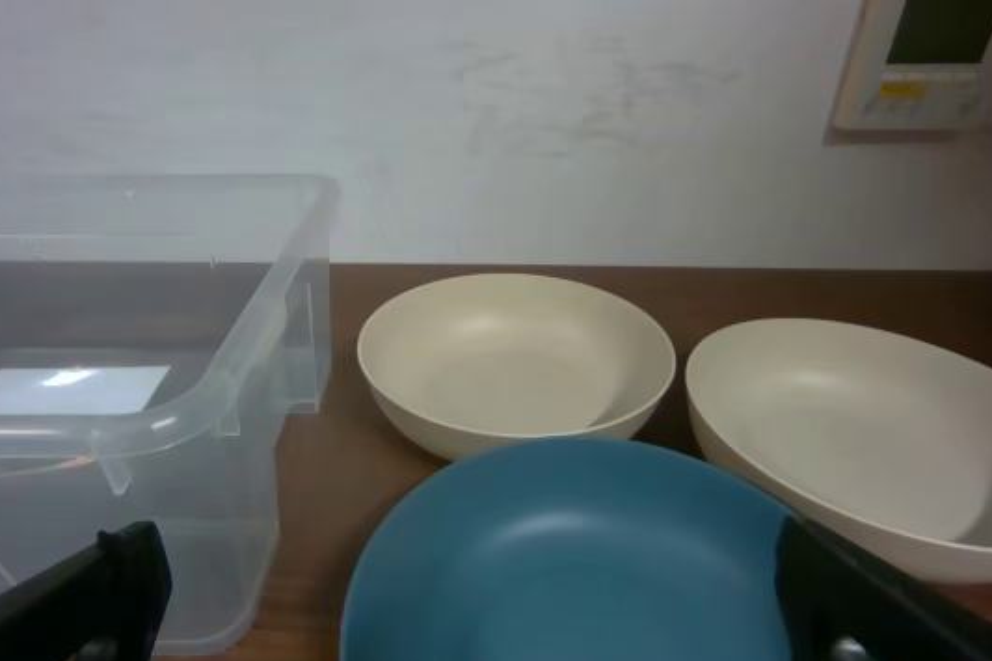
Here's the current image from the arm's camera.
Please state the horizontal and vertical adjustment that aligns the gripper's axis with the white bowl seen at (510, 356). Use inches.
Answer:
1.5in to the right; 5.4in down.
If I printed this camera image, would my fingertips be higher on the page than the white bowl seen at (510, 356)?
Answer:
No.
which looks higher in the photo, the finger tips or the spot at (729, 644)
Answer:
The finger tips.
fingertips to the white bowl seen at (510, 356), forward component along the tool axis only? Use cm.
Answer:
34.4cm.
